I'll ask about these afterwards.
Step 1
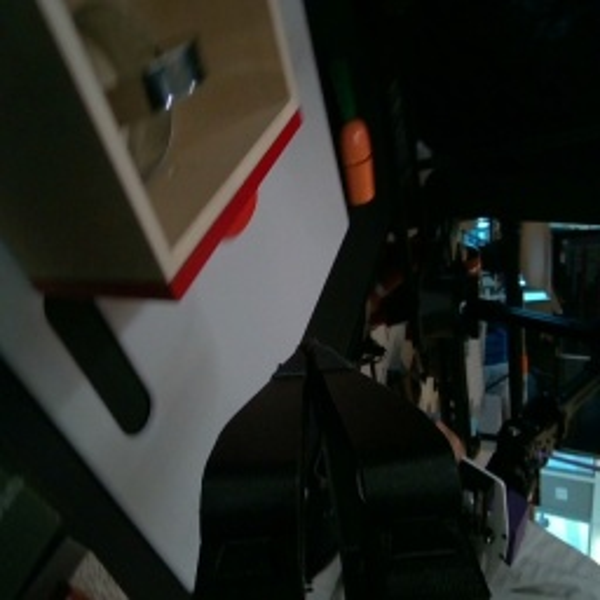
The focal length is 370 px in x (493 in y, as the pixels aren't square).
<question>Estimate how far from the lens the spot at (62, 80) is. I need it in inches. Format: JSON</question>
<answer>{"answer_in": 3.5}</answer>
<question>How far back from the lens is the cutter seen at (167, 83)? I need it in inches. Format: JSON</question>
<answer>{"answer_in": 5.3}</answer>
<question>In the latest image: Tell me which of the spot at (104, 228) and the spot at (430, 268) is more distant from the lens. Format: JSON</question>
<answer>{"answer": "spot at (430, 268)"}</answer>
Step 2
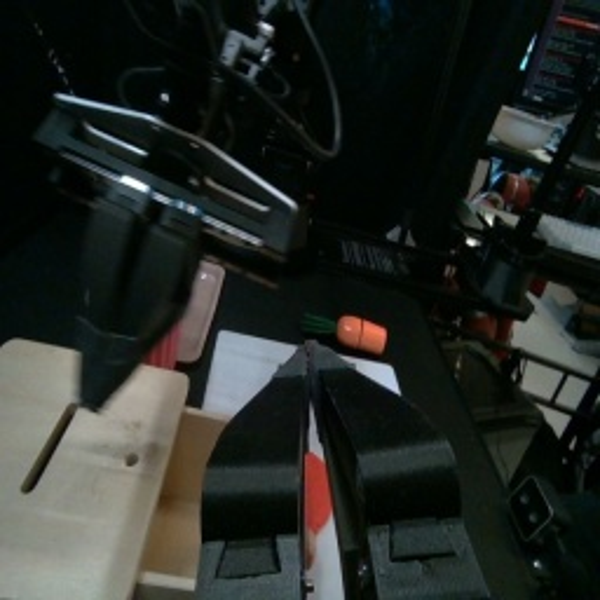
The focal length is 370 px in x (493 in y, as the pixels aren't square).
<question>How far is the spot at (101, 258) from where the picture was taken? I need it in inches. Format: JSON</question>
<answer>{"answer_in": 6.3}</answer>
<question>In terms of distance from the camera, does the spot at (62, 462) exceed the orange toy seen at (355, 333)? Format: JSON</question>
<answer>{"answer": false}</answer>
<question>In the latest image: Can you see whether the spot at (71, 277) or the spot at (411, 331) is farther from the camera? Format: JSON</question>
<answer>{"answer": "spot at (411, 331)"}</answer>
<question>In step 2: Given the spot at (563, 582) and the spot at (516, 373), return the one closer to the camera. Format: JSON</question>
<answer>{"answer": "spot at (563, 582)"}</answer>
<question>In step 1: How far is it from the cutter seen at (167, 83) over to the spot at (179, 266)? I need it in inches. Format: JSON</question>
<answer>{"answer_in": 2.2}</answer>
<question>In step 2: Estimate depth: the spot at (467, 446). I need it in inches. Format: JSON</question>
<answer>{"answer_in": 19.1}</answer>
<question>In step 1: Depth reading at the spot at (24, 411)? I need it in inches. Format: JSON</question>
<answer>{"answer_in": 6.3}</answer>
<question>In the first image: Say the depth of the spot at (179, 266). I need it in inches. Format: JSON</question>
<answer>{"answer_in": 4.6}</answer>
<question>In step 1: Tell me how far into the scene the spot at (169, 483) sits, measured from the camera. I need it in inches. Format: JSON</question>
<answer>{"answer_in": 9.1}</answer>
